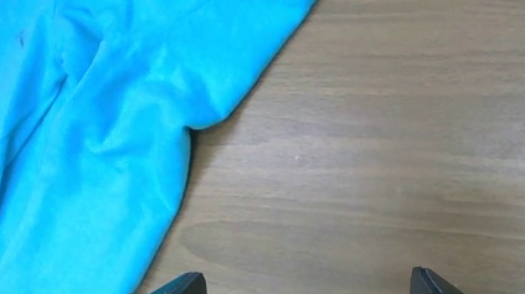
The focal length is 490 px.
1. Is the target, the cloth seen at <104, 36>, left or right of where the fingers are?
Left!
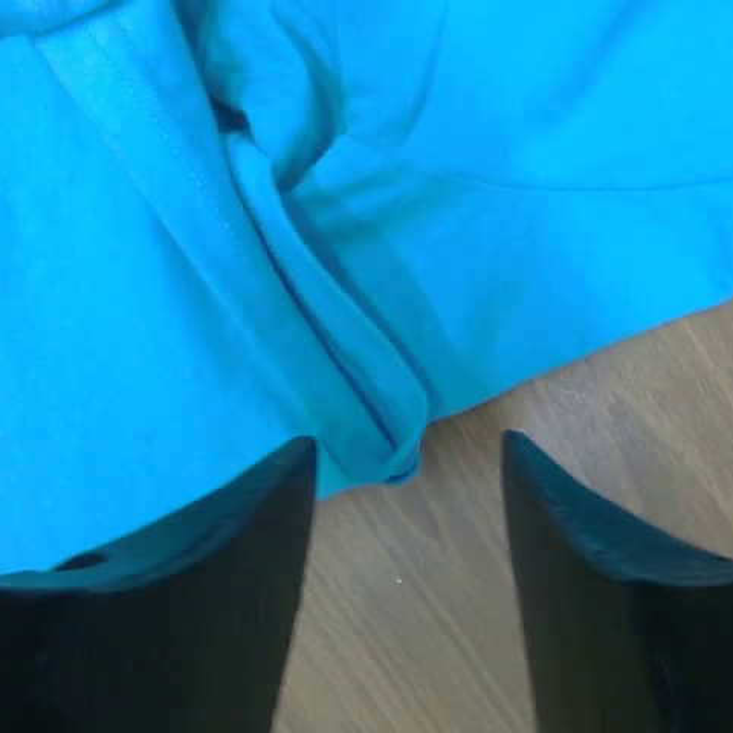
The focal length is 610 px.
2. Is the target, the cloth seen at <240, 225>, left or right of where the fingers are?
Left!
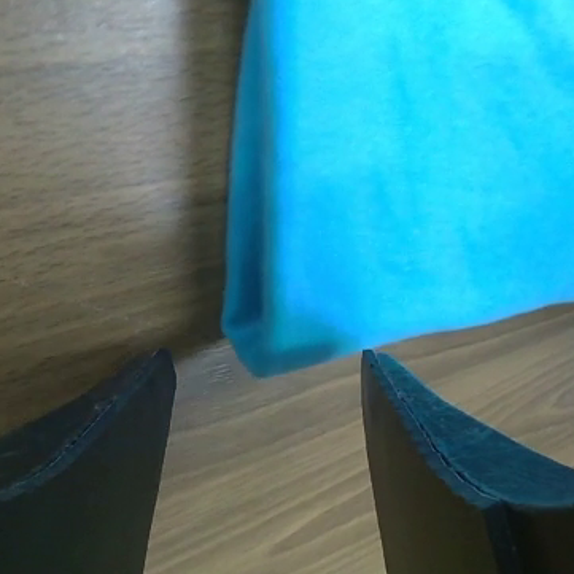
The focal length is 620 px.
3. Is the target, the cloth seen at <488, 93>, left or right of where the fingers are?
Right!
